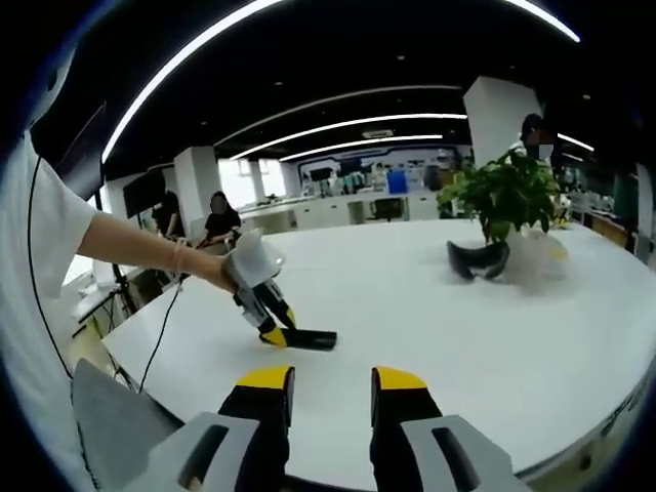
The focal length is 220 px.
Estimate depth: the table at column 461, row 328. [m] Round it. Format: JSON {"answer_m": 0.3}
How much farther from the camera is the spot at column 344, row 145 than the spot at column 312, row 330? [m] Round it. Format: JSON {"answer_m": 4.4}
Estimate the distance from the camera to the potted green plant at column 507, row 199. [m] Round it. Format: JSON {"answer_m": 0.3}
